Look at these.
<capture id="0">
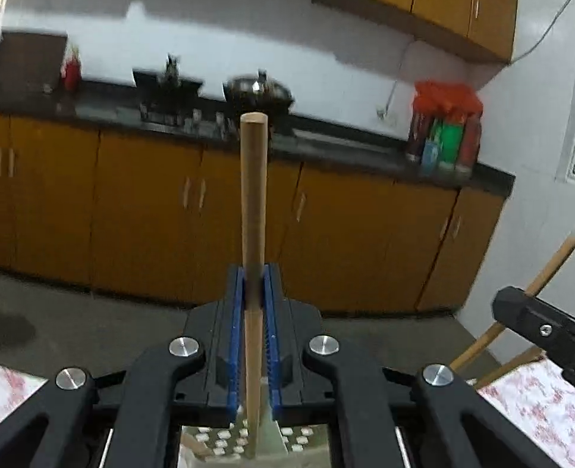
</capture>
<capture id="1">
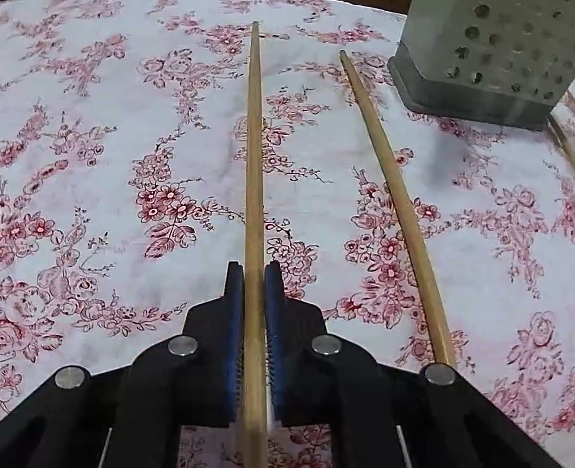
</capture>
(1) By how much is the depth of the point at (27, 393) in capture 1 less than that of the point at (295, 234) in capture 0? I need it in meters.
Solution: 1.36m
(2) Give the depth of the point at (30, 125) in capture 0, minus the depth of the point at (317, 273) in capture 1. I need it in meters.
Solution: 0.89m
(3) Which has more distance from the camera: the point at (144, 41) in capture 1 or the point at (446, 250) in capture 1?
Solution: The point at (144, 41) in capture 1
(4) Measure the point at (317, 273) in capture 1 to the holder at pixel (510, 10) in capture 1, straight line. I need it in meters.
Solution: 0.17m
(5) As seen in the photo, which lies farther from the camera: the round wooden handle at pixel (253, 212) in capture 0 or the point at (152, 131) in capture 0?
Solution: The point at (152, 131) in capture 0
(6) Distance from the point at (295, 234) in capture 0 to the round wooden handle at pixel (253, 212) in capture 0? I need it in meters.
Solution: 1.36m
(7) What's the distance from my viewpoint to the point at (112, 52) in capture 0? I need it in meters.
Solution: 1.46m
